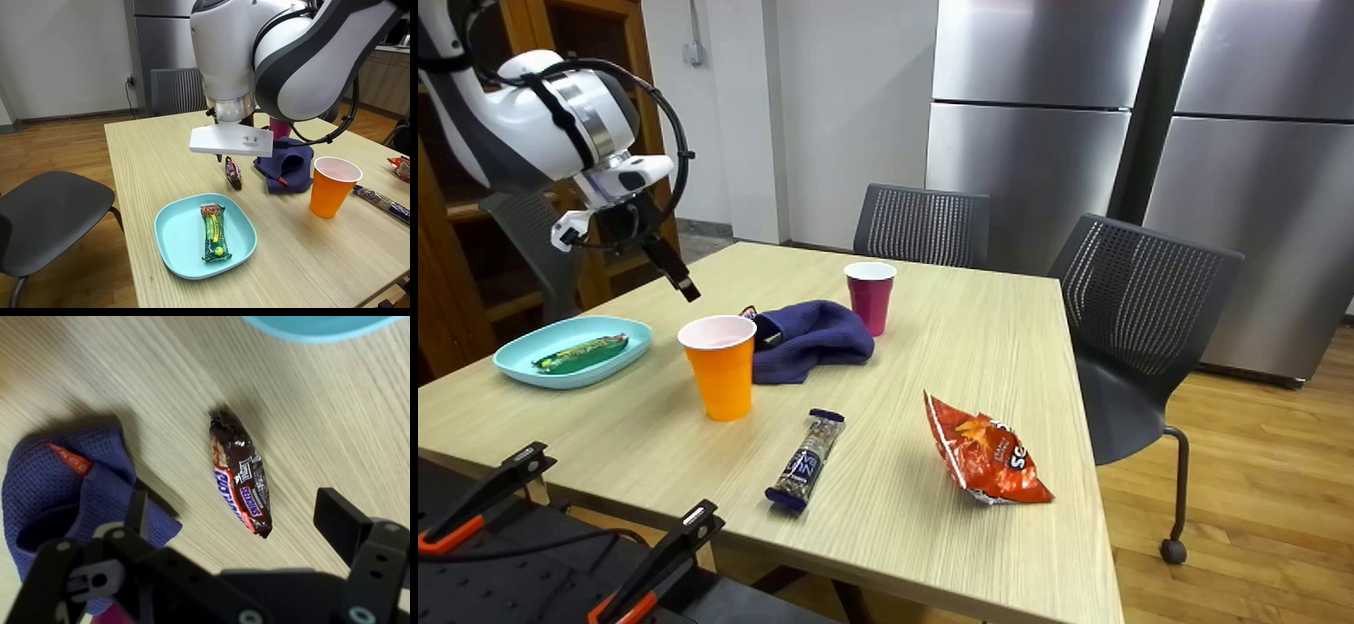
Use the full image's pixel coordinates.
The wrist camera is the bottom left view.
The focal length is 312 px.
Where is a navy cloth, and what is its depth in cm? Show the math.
Location: (41, 487)
Edges: (3, 516), (135, 473)
Apparent size = √((135 − 3)² + (516 − 473)²) = 139 px
Real size ≈ 11.6 cm
Distance from the camera = focal length × real size ÷ apparent size = 312 × 11.6 ÷ 139 = 26.0 cm
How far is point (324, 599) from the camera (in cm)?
8.2
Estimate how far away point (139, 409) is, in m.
0.24
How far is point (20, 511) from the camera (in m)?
0.26
